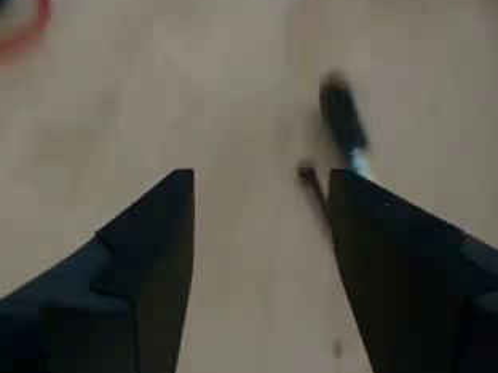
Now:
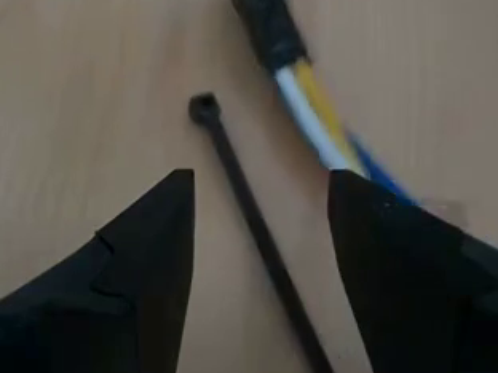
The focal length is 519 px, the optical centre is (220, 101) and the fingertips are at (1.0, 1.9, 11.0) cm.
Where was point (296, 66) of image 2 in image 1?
[365, 153]
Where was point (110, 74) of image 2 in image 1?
[249, 149]
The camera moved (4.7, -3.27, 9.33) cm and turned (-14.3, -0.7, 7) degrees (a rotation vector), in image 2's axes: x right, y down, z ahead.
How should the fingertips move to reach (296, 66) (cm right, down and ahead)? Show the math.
Same point in image 1: (365, 153)
Lens distortion: small
With the camera's turn undone = (365, 153) rotated by (14.3, 0.7, -7) degrees = (371, 4)
Shift in x = 371 - 296 = 75 px
Pixels from centre = 371 - 220 = 151 px
Depth = (focal length · move right - pixels from centre · move ahead) / shift = (519 · 4.7 - 151 · 9.33) / 75 = (2439.3 - 1408.83) / 75 = 1030.47 / 75 = 13.7 cm
Right of the camera = (x - centre x) · depth / focal length = (296 - 220) · 13.7 / 519 = 2.0 cm
Down from the camera = (y - centre y) · depth / focal length = (66 - 101) · 13.7 / 519 = -0.9 cm
Offset = (right, down, depth) - fingertips = (2.0, -0.9, 13.7) - (1.0, 1.9, 11.0) = (1.0, -2.8, 2.7) cm
Is that point where the fingertips would close? no
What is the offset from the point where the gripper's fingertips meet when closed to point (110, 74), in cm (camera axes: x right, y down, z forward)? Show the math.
Same point in image 1: (249, 149)
Lens distortion: small
With the camera's turn undone = (249, 149) rotated by (14.3, 0.7, -7) degrees = (253, 15)
Shift in x = 253 - 110 = 143 px
Pixels from centre = 253 - 220 = 33 px
Depth = (focal length · move right - pixels from centre · move ahead) / shift = (519 · 4.7 - 33 · 9.33) / 143 = (2439.3 - 307.89) / 143 = 2131.41 / 143 = 14.9 cm
Right of the camera = (x - centre x) · depth / focal length = (110 - 220) · 14.9 / 519 = -3.2 cm
Down from the camera = (y - centre y) · depth / focal length = (74 - 101) · 14.9 / 519 = -0.8 cm
Offset = (right, down, depth) - fingertips = (-3.2, -0.8, 14.9) - (1.0, 1.9, 11.0) = (-4.2, -2.7, 3.9) cm
Is that point where the fingertips would close? no
